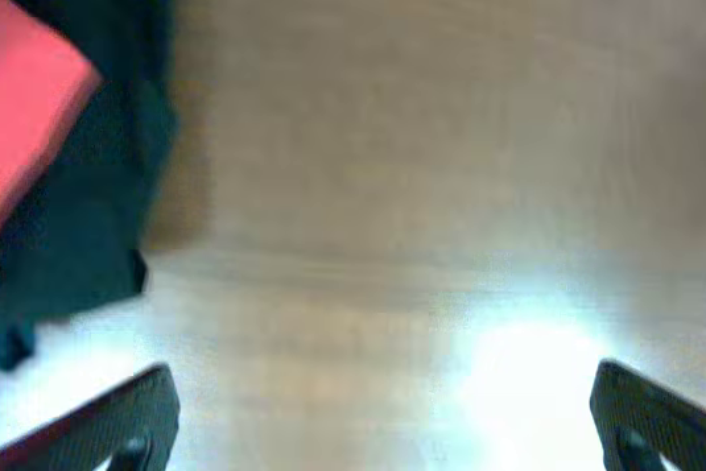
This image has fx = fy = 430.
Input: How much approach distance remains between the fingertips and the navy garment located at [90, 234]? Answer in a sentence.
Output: The approach-axis offset between the TCP and the navy garment located at [90, 234] is 13.8 cm.
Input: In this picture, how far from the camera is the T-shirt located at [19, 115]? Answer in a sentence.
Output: The T-shirt located at [19, 115] has a depth from the camera of 20.3 cm.
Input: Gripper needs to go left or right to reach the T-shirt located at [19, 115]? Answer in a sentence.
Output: In this image, the T-shirt located at [19, 115] sits on the gripper's left.
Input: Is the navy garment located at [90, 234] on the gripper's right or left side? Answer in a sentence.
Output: Aligning the TCP with the navy garment located at [90, 234] requires a shift to the left.
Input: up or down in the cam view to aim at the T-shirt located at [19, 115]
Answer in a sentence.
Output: In the camera picture, the vertical way to aim at the T-shirt located at [19, 115] is up.
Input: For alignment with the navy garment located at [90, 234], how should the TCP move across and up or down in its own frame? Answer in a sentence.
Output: The alignment correction needed for the navy garment located at [90, 234] in the end effector's frame is 16.4 cm to the left and 3.0 cm down.
